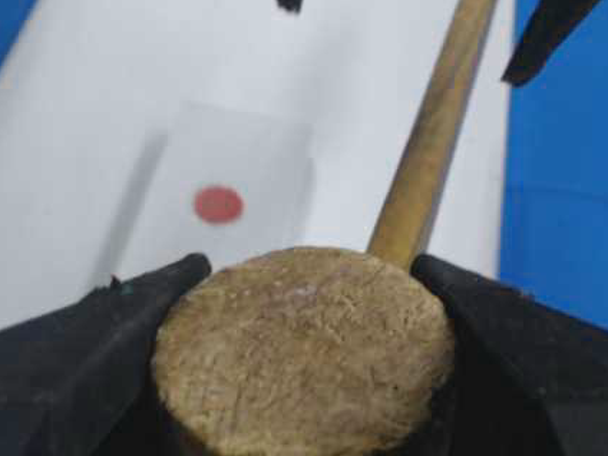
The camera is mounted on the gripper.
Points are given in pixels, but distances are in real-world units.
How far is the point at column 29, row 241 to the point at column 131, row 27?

5.2 in.

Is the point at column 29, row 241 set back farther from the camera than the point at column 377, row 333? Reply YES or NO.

YES.

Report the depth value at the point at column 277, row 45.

17.4 in.

